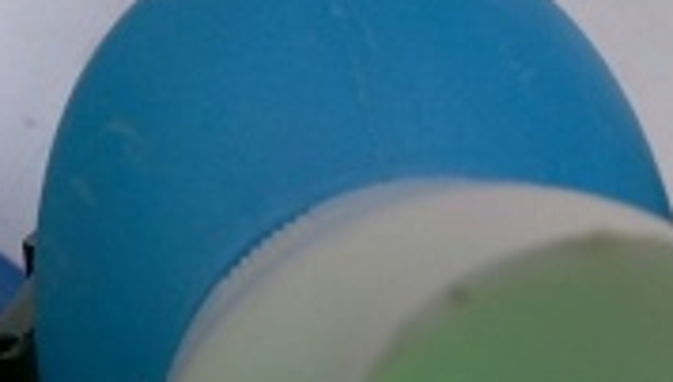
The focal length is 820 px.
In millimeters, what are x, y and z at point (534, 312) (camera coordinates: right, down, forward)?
(12, 8, 52)

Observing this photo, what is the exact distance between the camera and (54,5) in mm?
381

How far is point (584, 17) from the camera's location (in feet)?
1.326

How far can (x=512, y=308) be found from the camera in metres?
0.052

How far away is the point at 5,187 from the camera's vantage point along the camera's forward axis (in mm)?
379

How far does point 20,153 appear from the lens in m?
0.379

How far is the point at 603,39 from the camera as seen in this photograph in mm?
405

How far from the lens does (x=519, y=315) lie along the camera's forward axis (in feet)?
0.171

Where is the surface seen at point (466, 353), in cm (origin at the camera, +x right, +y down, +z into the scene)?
(0.8, 1.0, 5.2)

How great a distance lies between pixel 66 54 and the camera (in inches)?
15.02

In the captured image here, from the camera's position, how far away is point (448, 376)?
0.168 ft
